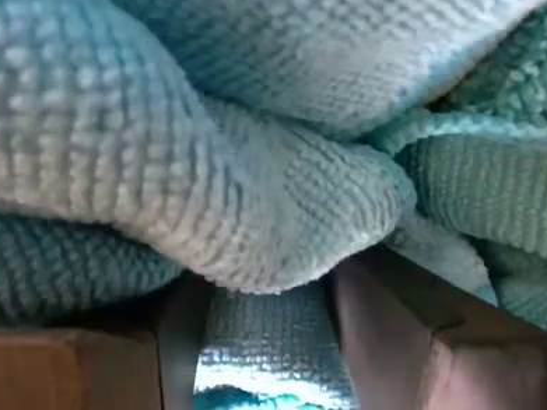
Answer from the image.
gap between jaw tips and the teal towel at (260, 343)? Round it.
approximately 0.03 meters

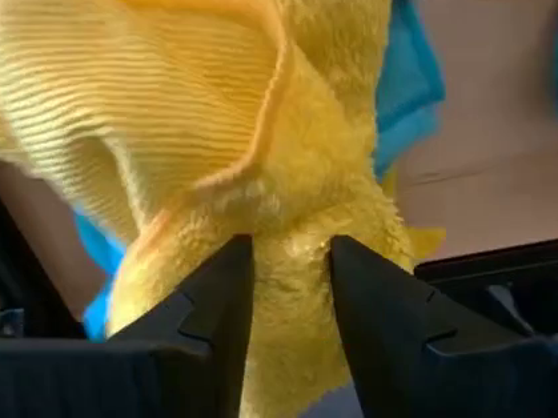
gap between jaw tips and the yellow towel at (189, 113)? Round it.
approximately 0.04 meters

